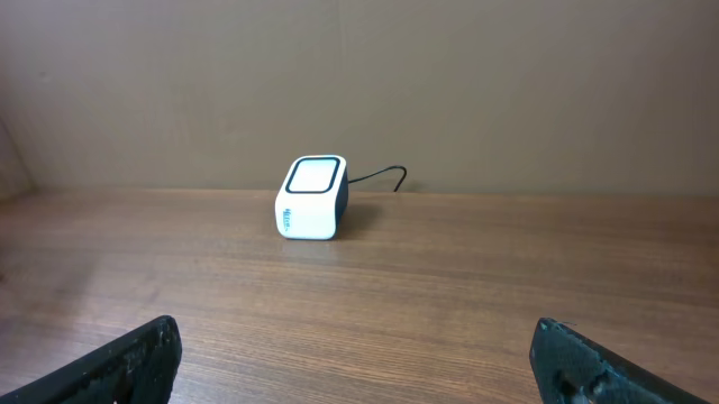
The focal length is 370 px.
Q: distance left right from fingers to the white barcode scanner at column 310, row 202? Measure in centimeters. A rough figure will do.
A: 7 left
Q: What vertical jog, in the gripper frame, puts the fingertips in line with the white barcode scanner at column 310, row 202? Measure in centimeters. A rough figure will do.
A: 14 down
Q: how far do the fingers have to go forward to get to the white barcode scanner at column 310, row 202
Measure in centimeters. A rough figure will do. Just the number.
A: 39
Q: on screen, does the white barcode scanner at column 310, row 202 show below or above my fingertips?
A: above
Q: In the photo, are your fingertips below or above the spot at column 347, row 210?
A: below
